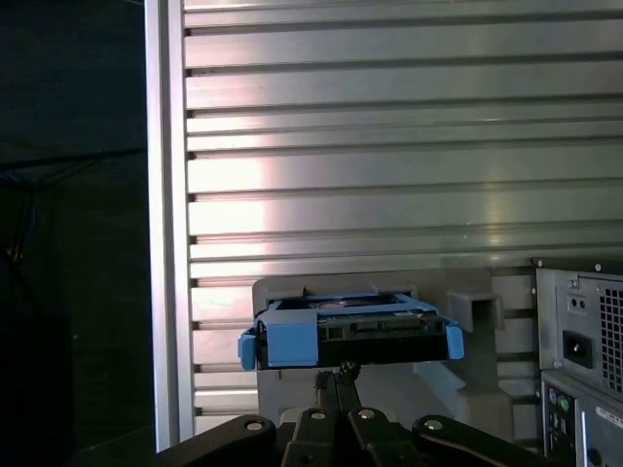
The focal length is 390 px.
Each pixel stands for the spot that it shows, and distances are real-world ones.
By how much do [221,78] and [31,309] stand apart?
3.829ft

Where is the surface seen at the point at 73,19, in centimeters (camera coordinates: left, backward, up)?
(76.3, -121.9, 69.8)

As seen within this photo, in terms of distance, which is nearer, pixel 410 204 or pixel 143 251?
pixel 410 204

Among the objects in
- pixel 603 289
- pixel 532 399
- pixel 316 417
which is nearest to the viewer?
pixel 316 417

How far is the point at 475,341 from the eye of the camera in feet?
1.14

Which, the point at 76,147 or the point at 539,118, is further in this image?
the point at 76,147

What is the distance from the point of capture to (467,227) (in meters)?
0.35

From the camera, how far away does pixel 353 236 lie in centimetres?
35.6

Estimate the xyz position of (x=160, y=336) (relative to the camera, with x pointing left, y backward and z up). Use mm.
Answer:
(140, -353, -91)

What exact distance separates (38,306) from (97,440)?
44.4 cm

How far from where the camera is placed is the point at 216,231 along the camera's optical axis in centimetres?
35.8

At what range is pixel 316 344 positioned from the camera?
19.7 centimetres

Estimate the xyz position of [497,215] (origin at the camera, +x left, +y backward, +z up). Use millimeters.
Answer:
(-173, -355, 21)

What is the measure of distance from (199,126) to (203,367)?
0.23 meters

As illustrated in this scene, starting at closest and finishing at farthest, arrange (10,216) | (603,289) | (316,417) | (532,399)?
(316,417), (603,289), (532,399), (10,216)

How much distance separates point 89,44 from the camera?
1.21 meters

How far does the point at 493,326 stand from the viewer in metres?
0.32

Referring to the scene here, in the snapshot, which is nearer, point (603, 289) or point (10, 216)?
point (603, 289)

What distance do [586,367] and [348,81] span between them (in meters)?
0.31

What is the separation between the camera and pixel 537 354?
0.35 meters

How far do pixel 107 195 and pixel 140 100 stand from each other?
0.31m

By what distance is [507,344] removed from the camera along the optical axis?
0.35 m

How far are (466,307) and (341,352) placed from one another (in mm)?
155
